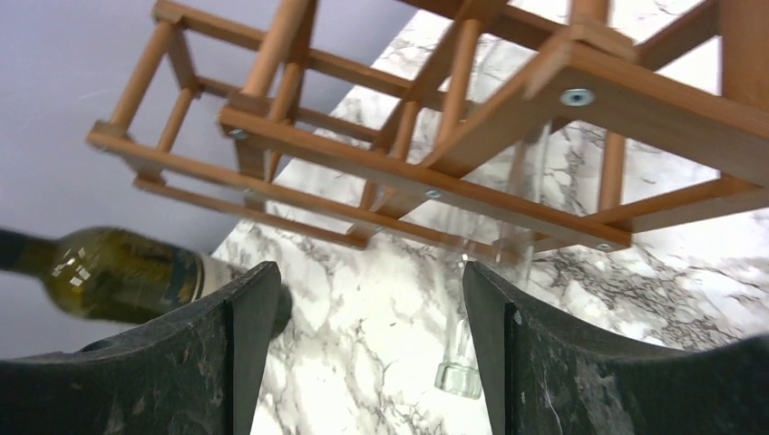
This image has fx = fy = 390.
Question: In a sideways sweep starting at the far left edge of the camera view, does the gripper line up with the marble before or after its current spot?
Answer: After.

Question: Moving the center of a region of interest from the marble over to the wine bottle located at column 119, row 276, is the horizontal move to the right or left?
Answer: Left.

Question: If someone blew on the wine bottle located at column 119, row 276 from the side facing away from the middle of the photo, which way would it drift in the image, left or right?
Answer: Right.

